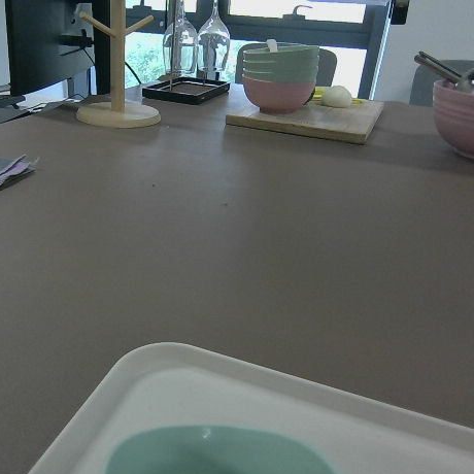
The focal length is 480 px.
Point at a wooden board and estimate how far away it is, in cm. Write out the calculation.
Pixel: (349, 124)
Endpoints: (226, 122), (375, 122)
Apparent size = 375 - 226 = 149 px
True size: about 26.2 cm
Distance from the camera = focal length * true size / apparent size = 480 * 26.2 / 149 = 84.4 cm
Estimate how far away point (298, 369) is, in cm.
29.2
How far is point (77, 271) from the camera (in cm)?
38.2
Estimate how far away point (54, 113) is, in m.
0.862
